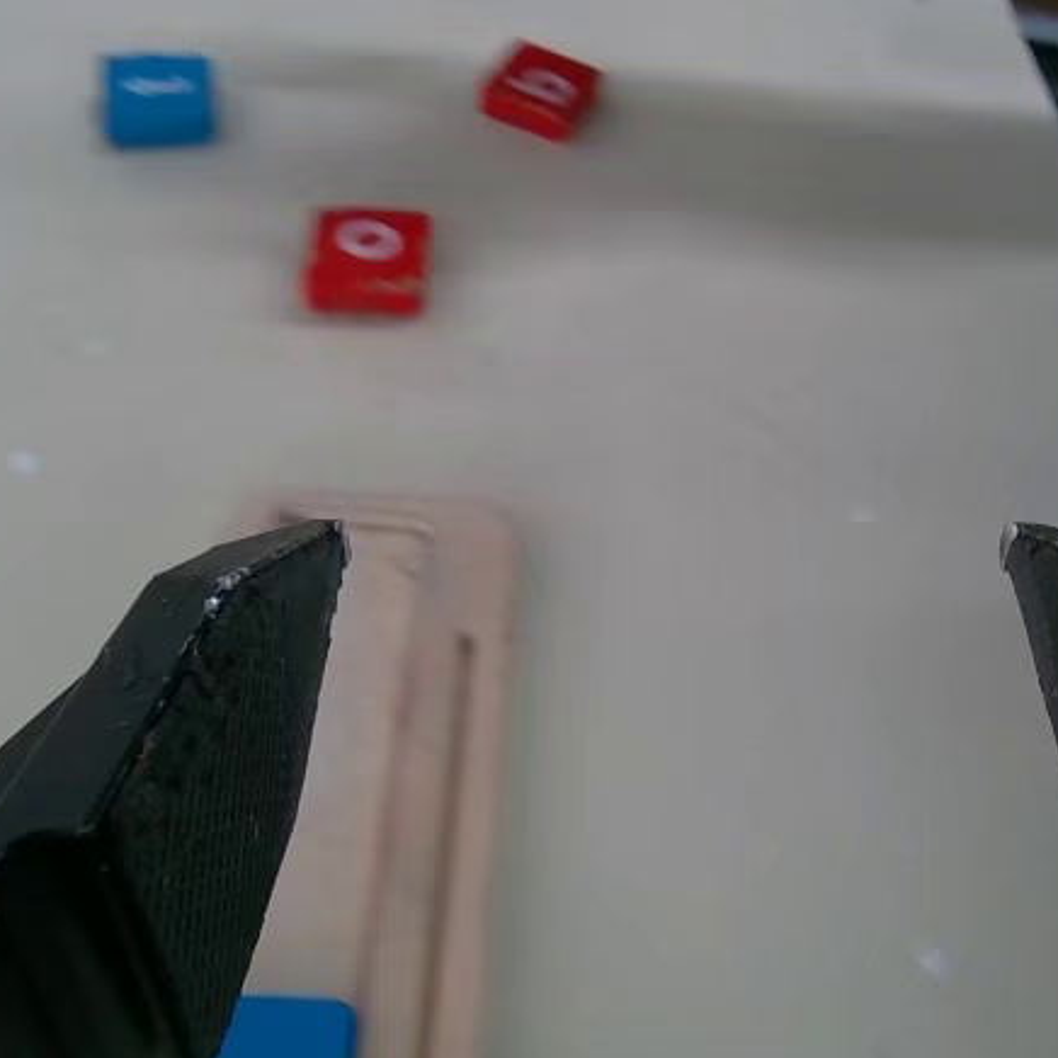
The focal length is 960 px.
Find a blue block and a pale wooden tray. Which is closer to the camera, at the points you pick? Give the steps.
Blue block: at (161, 105), depth ~ 25.8 cm
Pale wooden tray: at (377, 918), depth ~ 15.7 cm
Depths: 15.7 < 25.8
Closer to the camera: pale wooden tray
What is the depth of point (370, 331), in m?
0.232
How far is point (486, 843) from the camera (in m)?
0.169
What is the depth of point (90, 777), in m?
0.059
